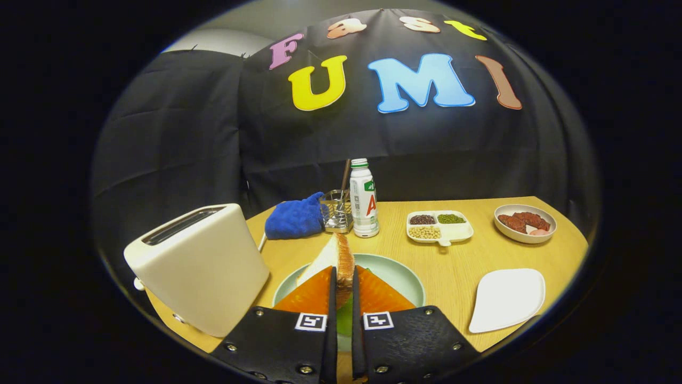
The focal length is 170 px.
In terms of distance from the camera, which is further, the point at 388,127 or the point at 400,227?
the point at 388,127

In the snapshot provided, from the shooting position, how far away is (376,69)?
484 mm

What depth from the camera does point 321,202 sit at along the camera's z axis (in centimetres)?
45.0

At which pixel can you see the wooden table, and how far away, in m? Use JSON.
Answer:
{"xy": [463, 261], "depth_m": 0.250}

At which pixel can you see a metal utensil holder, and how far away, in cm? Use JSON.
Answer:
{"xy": [335, 212], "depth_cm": 44.9}

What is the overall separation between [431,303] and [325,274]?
0.177 m

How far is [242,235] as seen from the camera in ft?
0.713

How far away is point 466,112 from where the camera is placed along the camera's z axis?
413mm

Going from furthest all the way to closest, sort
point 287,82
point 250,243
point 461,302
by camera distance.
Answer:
1. point 287,82
2. point 250,243
3. point 461,302

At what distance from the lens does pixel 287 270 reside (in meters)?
0.307

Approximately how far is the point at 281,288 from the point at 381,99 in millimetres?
681

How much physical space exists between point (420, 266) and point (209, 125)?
120.7 cm

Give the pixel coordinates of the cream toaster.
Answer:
(197, 264)

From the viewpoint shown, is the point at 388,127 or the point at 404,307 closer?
the point at 404,307

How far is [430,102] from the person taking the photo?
45.4 centimetres

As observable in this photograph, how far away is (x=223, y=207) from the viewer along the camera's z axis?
219 millimetres

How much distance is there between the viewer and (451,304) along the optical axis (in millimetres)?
166

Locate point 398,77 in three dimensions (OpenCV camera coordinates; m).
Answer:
(0.188, -0.505, 0.460)

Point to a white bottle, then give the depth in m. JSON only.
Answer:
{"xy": [364, 198], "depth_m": 0.385}

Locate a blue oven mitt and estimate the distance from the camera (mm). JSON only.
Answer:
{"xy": [294, 217], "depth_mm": 453}

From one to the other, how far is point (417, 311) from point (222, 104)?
130.9 cm

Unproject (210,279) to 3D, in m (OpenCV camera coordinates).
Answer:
(-0.158, 0.107, 0.133)

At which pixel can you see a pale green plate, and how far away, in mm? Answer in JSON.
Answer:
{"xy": [405, 280], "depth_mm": 221}
